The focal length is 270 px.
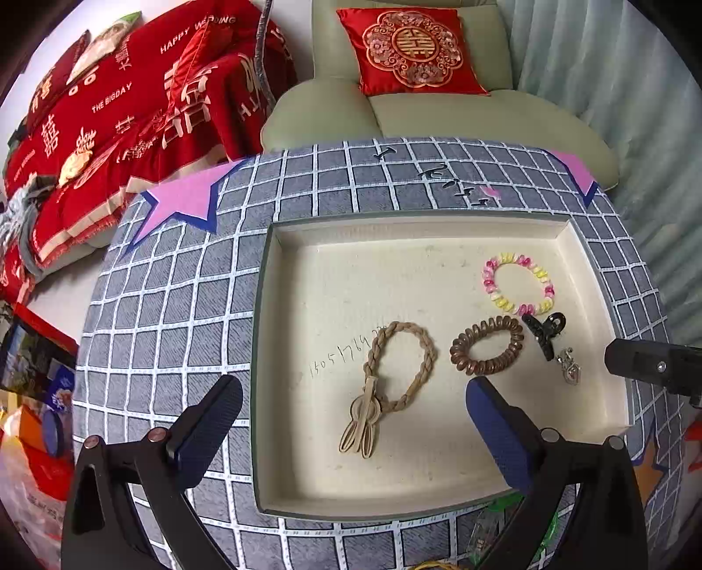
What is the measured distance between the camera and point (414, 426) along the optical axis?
162mm

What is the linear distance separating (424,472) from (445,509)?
3.7cm

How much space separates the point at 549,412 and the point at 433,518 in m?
0.117

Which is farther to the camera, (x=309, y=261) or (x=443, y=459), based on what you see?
(x=309, y=261)

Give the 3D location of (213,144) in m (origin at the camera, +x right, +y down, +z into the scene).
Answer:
(-0.383, -0.422, 0.577)

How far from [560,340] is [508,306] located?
60 mm

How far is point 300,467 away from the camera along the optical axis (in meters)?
0.154

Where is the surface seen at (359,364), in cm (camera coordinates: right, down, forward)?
(0.4, 4.4, 18.3)

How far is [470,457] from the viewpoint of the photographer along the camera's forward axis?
15.0 centimetres

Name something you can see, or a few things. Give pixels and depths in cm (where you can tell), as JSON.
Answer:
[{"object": "brown spiral hair tie", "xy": [487, 346]}, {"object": "cream tray", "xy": [280, 350], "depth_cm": 18.9}, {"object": "tan braided hair tie", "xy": [395, 377]}, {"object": "silver heart pendant", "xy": [571, 372], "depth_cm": 16.5}, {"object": "grey checked cloth", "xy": [167, 307], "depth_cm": 21.5}]

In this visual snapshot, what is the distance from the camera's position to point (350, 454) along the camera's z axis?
0.514 feet

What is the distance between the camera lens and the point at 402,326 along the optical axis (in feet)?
0.623

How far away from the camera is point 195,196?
28.4cm

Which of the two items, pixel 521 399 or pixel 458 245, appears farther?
pixel 458 245

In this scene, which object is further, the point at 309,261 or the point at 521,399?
the point at 309,261

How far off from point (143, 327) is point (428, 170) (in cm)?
34.5

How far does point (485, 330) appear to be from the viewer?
0.177 metres

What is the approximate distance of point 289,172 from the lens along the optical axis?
28.6 cm
